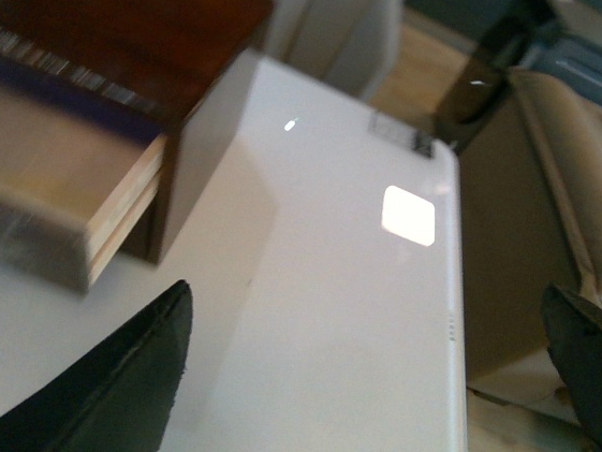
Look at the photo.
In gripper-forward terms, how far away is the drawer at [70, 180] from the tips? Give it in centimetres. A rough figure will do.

22 centimetres

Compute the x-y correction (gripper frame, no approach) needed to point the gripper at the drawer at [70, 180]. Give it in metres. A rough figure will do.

0.21 metres to the left, 0.08 metres down

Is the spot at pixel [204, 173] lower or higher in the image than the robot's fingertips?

higher

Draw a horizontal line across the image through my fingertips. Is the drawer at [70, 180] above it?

yes

